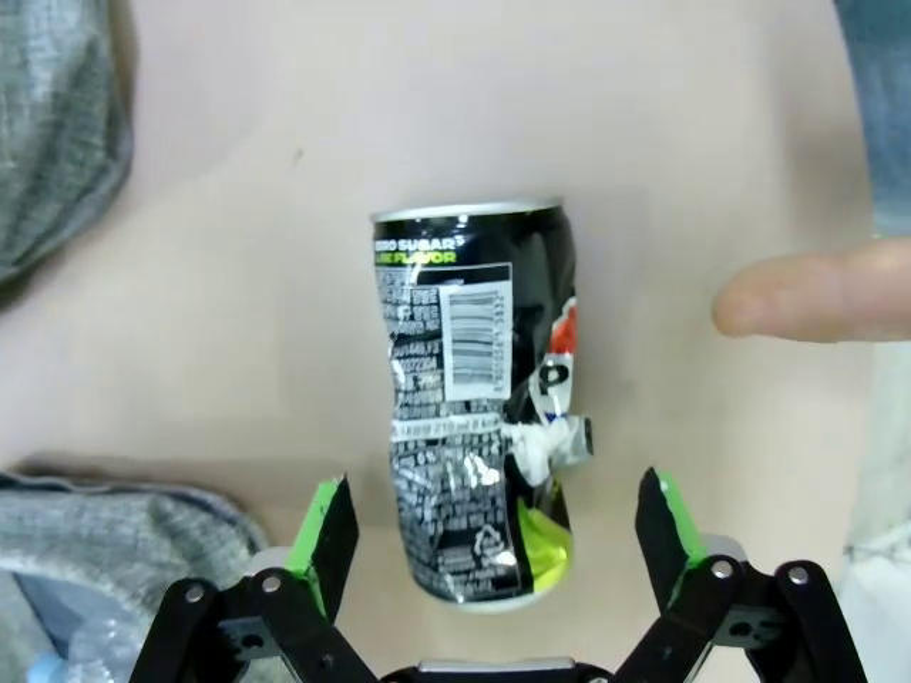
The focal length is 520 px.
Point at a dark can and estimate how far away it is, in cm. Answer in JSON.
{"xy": [476, 285], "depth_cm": 11.4}
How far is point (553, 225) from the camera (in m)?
0.12
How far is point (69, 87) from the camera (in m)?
0.11
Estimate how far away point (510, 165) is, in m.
0.15
